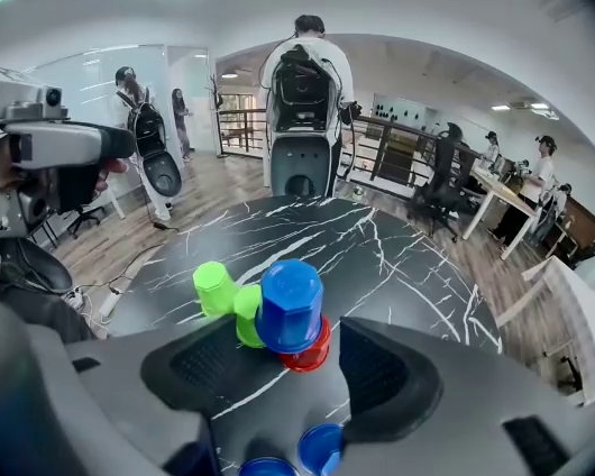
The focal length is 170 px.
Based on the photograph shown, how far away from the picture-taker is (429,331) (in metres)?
0.234

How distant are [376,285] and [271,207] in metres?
0.347

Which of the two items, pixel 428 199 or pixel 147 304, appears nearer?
pixel 147 304

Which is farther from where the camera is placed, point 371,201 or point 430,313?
point 371,201

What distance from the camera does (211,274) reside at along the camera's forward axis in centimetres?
21.3

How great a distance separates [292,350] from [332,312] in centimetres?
13.4

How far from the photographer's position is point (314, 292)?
121 mm

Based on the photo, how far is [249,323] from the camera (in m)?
0.181

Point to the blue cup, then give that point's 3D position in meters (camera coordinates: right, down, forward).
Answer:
(290,308), at (-0.005, 0.048, 0.112)

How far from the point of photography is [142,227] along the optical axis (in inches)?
55.88

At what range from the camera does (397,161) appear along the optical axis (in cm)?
228.7

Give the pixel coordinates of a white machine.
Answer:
(301,118)

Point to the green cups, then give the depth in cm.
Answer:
(212, 285), 20.2 cm

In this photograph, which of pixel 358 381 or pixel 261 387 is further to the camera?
pixel 261 387

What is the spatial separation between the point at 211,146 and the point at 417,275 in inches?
161.42

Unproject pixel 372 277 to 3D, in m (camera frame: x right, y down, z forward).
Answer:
(0.149, 0.080, 0.321)

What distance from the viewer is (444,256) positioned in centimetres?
37.7

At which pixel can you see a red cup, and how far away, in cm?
(310,353), 16.3 cm

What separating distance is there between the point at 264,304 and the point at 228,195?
2.105 metres

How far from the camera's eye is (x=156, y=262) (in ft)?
0.997

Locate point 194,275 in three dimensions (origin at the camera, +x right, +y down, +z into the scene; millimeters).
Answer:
(-141, 53, 208)
